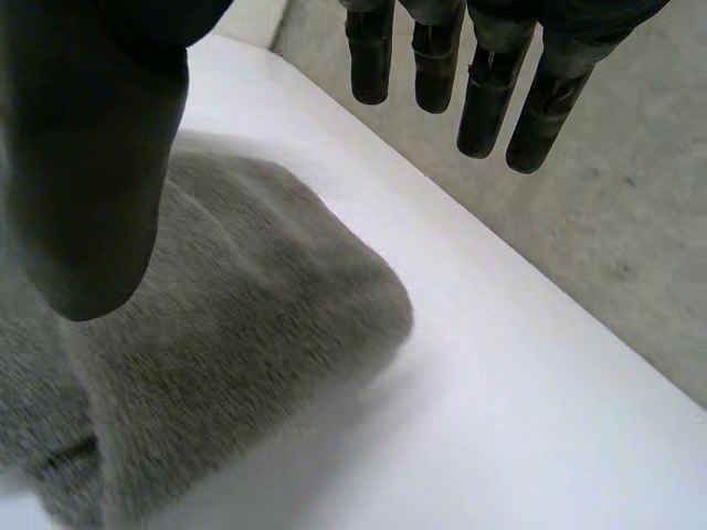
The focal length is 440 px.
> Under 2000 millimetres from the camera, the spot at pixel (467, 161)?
Yep
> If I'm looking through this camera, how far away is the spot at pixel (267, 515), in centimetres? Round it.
About 19 centimetres
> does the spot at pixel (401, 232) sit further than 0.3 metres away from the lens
Yep
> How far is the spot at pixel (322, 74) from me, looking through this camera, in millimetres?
About 848 millimetres
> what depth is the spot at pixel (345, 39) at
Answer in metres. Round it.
About 0.81 metres
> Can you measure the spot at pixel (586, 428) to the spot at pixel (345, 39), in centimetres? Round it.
About 74 centimetres
